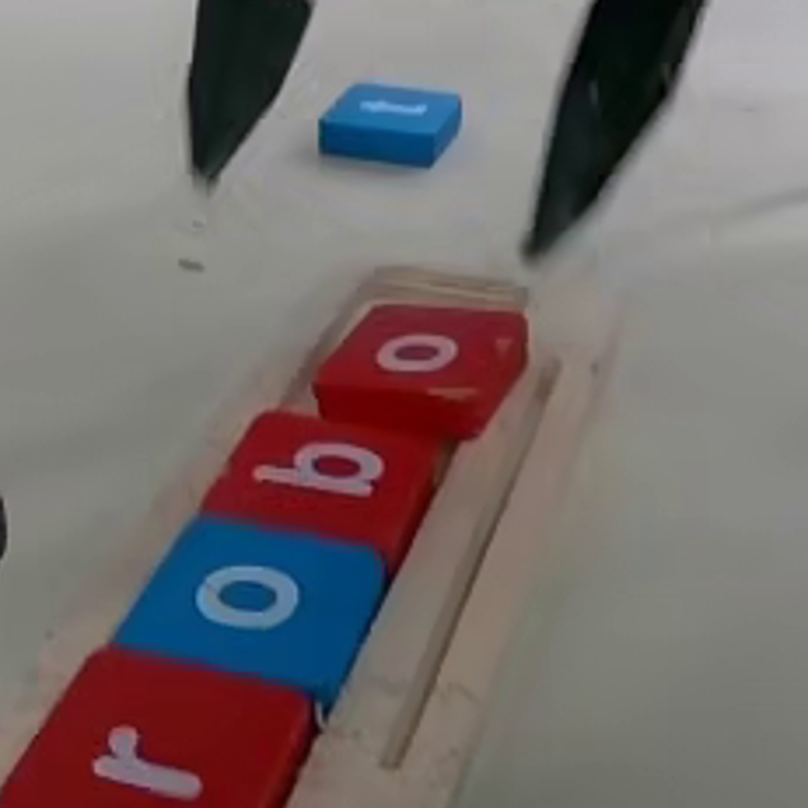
Which is closer: the red block at (152, 778), the blue block at (260, 603)?
The red block

How wide should I open the fingers to get around the blue block at (260, 603)?
Approx. 0.033m

